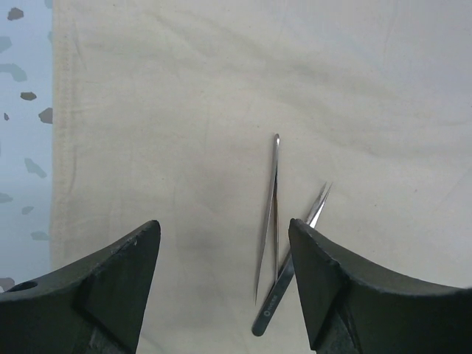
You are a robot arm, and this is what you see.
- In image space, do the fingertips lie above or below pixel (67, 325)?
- The fingertips appear above pixel (67, 325) in the picture.
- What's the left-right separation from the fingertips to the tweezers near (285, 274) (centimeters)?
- Roughly 4.4 centimeters to the right for the tweezers near (285, 274).
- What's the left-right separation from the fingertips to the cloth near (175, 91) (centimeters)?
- Roughly 3.9 centimeters to the left for the cloth near (175, 91).
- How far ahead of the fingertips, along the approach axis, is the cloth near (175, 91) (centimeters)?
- Approx. 11.0 centimeters.
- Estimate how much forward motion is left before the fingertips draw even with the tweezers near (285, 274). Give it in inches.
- About 0.5 inches.
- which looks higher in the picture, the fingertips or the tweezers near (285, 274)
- The fingertips are higher in the picture.
